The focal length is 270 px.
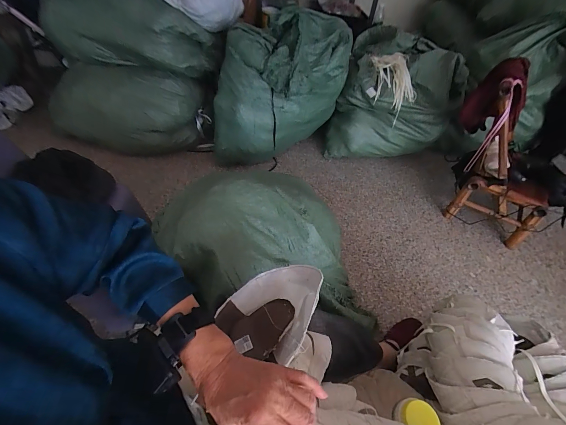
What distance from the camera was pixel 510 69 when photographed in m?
0.99

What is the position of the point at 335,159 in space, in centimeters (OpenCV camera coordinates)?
(28.5, -28.7, 150.3)

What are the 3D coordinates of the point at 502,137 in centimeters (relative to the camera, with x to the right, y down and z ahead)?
(81.9, -28.0, 102.5)

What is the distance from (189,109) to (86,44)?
1.848 ft

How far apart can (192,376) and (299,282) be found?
237 millimetres

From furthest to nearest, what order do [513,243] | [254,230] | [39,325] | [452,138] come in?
[452,138]
[513,243]
[254,230]
[39,325]

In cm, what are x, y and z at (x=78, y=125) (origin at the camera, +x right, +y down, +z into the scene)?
(-110.9, -46.9, 149.1)

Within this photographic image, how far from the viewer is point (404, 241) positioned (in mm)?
1180

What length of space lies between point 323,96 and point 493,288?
106.5cm

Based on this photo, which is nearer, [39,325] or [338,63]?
[39,325]

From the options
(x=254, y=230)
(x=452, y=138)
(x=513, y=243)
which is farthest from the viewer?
(x=452, y=138)

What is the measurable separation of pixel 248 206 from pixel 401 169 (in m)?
1.09

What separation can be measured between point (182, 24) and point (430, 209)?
4.851 ft

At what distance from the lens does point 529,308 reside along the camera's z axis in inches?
39.86

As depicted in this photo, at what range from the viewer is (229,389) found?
0.928 ft

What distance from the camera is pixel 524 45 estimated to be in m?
1.25

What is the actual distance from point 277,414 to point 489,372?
1.492ft

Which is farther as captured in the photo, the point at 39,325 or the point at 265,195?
the point at 265,195

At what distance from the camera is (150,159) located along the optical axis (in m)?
1.43

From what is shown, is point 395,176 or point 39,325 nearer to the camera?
point 39,325

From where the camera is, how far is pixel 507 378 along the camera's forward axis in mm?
495

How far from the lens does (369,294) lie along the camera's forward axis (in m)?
1.01

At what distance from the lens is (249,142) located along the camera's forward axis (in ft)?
4.34
